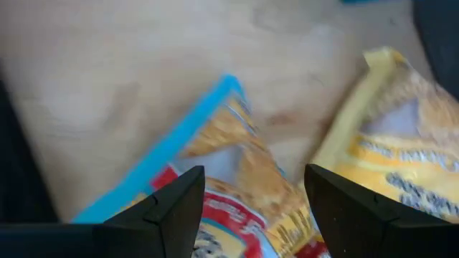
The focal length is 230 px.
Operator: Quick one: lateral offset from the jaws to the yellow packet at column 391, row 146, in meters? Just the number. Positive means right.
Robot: 0.094
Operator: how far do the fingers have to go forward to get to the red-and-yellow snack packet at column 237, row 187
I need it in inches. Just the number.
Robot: 0.5
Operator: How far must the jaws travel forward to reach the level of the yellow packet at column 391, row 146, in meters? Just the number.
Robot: 0.042
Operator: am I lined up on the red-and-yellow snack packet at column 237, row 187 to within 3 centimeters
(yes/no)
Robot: Yes
